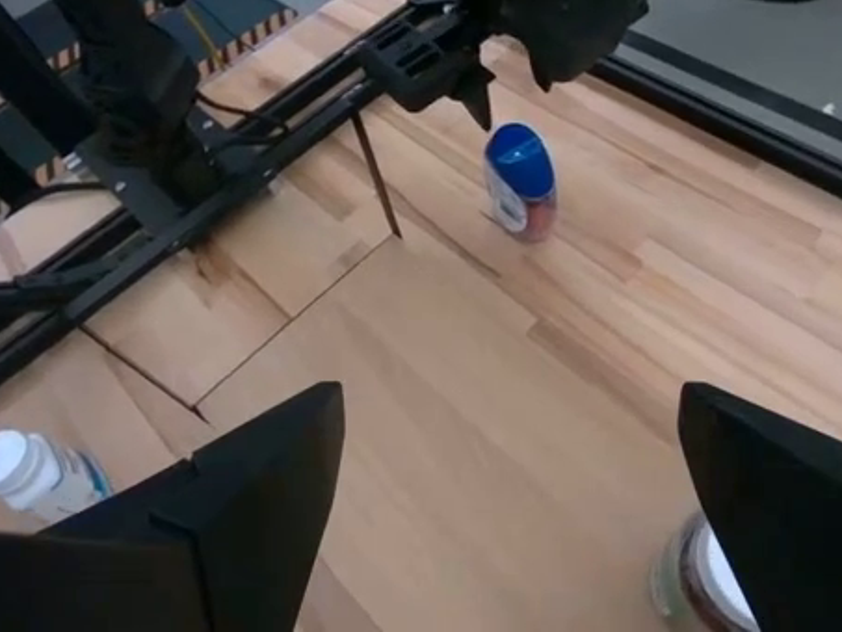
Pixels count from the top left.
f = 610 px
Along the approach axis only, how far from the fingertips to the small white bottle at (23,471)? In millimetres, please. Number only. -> 227
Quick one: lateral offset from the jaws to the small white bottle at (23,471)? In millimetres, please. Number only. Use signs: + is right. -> -293
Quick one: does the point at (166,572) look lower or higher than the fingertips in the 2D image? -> lower
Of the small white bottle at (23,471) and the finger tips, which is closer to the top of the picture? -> the finger tips
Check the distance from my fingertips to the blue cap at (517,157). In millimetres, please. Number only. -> 369
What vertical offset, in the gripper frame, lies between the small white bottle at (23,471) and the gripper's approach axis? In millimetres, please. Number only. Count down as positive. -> +180
